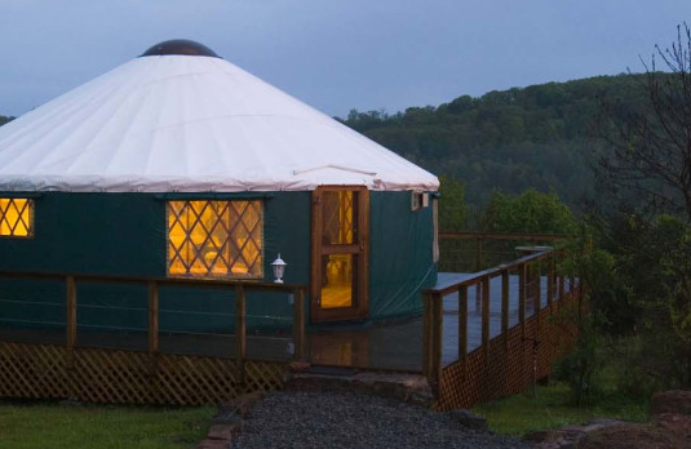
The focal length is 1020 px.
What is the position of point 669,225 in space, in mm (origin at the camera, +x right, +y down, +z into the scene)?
(2533, 4, 8092)

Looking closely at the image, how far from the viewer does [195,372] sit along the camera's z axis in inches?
254

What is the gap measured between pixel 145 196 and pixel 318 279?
1472 millimetres

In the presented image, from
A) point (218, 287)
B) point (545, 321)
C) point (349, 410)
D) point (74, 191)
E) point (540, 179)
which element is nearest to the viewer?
point (349, 410)

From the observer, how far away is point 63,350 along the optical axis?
680 cm

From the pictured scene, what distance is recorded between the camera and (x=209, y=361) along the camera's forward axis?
21.1ft

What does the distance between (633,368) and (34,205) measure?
4605 mm

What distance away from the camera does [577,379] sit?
742 cm

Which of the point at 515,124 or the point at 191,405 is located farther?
the point at 515,124

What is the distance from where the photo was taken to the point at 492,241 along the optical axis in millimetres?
17219

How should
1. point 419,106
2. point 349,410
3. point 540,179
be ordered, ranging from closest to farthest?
point 349,410, point 540,179, point 419,106

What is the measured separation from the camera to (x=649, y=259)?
776 cm

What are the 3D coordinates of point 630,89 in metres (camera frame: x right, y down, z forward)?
(10.36, -4.90, 37.44)

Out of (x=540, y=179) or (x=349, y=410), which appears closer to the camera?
(x=349, y=410)

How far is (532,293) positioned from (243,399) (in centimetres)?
485

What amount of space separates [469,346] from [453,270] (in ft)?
22.8

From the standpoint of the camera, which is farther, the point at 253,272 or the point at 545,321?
the point at 545,321

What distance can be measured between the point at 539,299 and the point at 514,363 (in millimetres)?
871

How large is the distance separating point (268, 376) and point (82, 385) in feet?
4.51

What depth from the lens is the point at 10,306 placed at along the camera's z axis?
7.97 metres

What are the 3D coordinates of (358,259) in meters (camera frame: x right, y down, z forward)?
(0.10, 0.29, 8.33)

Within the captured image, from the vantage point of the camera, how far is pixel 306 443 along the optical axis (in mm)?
4702

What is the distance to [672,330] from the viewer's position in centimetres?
673
